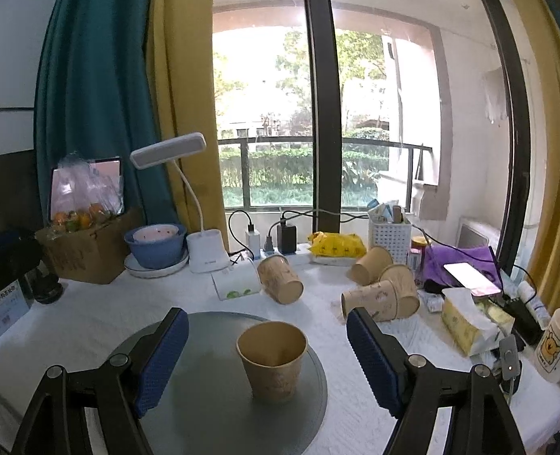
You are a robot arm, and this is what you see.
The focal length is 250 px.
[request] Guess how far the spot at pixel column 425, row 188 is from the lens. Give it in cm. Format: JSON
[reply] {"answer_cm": 198.9}
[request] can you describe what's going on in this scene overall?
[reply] it's a cluttered white table by a large window, seen from between two dark gripper fingers. several tan cylinders, a desk lamp, cables, a basket and various packets are spread around. greenery and a railing can be seen outside.
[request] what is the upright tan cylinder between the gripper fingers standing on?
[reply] it's standing on a round grey-green mat.
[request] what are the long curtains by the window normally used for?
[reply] they're used to block light and give some privacy.
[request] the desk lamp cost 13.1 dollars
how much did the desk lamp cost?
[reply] 13.1 dollars
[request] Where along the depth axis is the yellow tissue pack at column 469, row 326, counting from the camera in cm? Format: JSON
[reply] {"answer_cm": 25.9}
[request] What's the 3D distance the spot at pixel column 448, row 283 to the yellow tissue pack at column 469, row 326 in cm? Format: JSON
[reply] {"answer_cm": 18.1}
